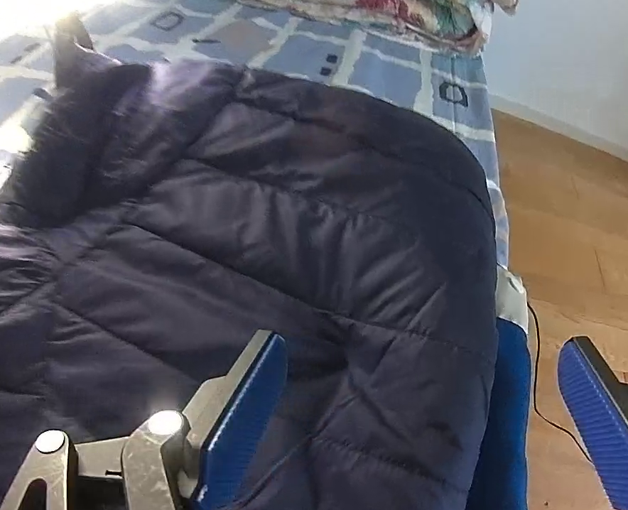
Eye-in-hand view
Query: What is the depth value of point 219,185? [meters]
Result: 0.241 m
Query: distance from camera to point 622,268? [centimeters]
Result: 94.4 cm
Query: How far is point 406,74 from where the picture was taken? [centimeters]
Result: 76.5 cm
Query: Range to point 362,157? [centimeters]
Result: 26.5 cm
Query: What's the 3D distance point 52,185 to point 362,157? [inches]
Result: 7.4 in
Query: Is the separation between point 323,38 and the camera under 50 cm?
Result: No
